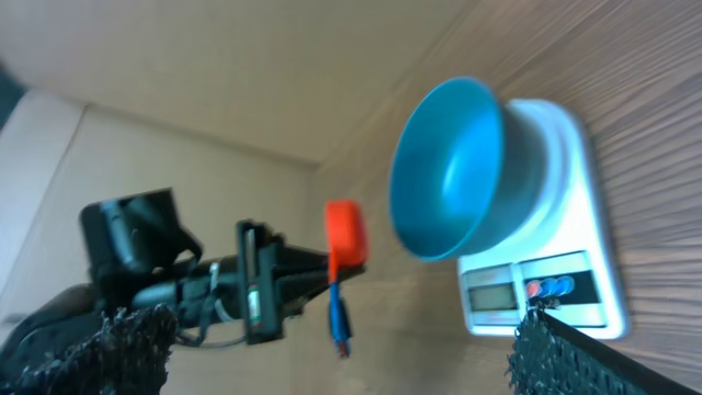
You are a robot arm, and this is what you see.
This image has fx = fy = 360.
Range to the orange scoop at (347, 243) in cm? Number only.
29.1

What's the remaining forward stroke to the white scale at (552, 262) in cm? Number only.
17.0

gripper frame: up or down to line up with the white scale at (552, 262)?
down

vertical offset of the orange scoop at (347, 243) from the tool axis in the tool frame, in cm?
down 8.5

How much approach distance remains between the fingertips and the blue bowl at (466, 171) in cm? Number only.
28.5

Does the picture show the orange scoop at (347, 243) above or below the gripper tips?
above

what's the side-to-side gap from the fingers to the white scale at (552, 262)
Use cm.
right 16.6

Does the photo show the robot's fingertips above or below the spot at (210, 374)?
above

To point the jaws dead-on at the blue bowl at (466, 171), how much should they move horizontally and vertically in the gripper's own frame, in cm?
right 12.5 / down 6.3

